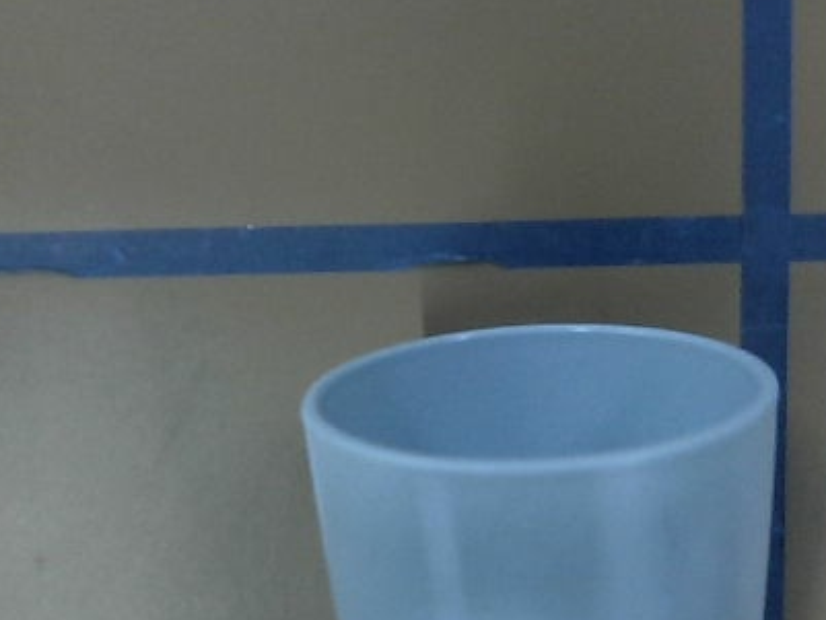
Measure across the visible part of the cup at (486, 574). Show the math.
True span ≈ 7.1 cm
Edges: (330, 574), (765, 574)
Span in pixels = 765 - 330 = 435 px
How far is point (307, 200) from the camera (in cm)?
19.9
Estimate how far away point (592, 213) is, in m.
0.20
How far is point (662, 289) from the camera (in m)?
0.20
